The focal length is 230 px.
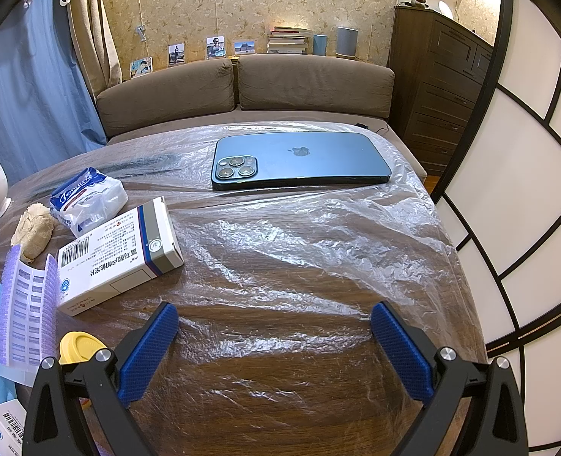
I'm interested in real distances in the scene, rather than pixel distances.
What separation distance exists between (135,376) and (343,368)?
0.304 feet

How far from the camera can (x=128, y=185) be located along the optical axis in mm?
181

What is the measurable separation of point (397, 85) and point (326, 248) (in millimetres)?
1696

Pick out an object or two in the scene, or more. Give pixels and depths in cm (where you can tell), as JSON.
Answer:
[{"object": "white medicine box", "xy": [122, 252], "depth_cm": 11.7}, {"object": "dark blue phone", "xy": [300, 161], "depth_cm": 18.5}, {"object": "blue-and-white tissue pack", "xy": [87, 199], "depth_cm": 13.8}, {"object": "yellow cap", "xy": [78, 347]}]

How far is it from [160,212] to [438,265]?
18.9 centimetres

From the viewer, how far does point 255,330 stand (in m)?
0.109

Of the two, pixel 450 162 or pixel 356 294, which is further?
pixel 450 162

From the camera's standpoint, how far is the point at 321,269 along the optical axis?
13.1 centimetres

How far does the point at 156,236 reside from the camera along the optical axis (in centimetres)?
12.5

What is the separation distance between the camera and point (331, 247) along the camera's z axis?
13.9cm

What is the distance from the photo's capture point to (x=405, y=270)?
5.08 inches

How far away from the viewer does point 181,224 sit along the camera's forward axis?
0.151m

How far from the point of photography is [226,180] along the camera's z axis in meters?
0.169

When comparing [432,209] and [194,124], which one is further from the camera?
[194,124]

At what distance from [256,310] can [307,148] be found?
5.70 inches

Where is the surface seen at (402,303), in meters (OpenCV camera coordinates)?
(0.070, 0.042, 0.115)

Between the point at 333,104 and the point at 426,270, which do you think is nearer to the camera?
the point at 426,270

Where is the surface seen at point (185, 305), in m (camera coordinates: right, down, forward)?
(-0.052, 0.042, 0.116)
